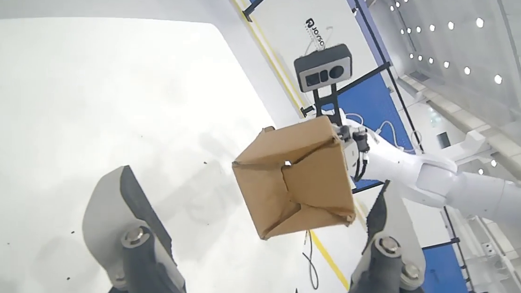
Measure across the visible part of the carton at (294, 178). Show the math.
Physical size ≈ 8.7 cm
Edges: (240, 190), (346, 168)
Size in pixels = sqrt((346 - 240)^2 + (190 - 168)^2) = 108 px
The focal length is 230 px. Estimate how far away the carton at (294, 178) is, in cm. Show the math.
Distance = focal length * physical size / size in pixels = 230 * 8.7 / 108 = 18.5 cm
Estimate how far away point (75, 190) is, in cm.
21.5
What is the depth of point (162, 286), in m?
0.065
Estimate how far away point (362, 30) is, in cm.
245.4
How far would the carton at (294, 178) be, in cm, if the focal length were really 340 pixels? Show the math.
Distance = focal length * physical size / size in pixels = 340 * 8.7 / 108 = 27.4 cm
